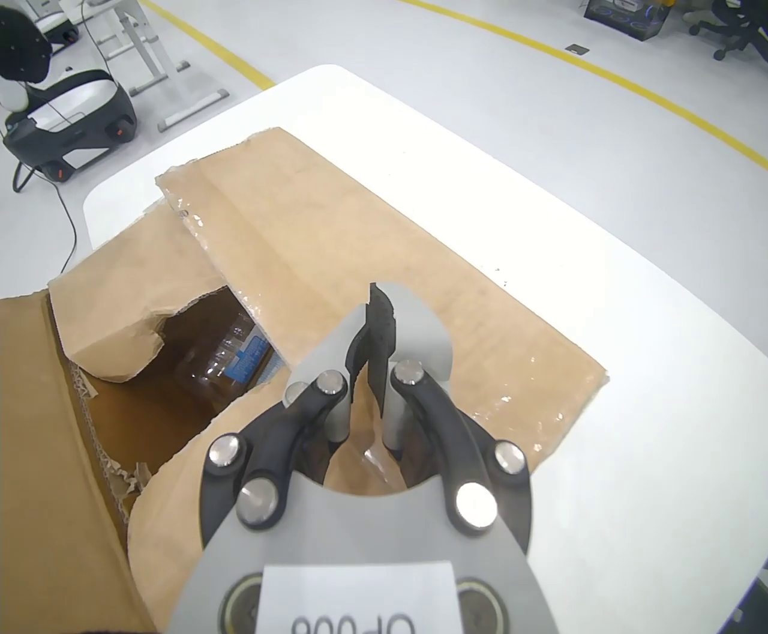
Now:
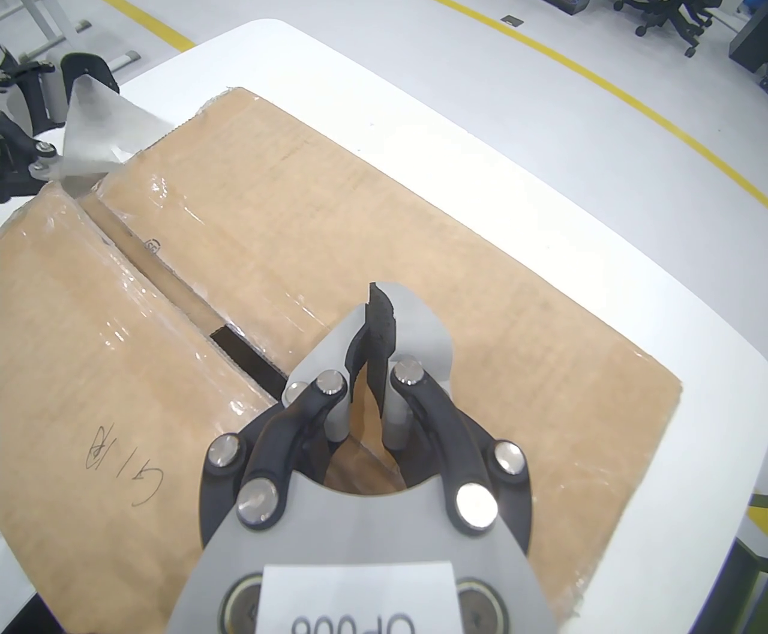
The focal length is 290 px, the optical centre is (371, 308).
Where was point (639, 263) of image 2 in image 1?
[667, 286]
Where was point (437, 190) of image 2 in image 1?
[456, 208]
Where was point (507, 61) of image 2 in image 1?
[569, 88]
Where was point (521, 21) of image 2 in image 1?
[586, 50]
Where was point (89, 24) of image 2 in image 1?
[188, 64]
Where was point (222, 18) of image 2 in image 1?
[301, 60]
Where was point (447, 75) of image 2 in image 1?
[505, 104]
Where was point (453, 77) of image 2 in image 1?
[510, 106]
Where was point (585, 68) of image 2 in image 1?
[655, 93]
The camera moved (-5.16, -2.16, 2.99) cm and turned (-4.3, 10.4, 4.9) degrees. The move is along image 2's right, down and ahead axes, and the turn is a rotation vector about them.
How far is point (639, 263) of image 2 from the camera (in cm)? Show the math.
Same point in image 1: (667, 286)
Lens distortion: too large to triangulate
Depth by eye ≈ 33.3 cm
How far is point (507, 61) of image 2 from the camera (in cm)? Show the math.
Same point in image 1: (569, 88)
Lens distortion: too large to triangulate
Depth by eye ≈ 145.8 cm
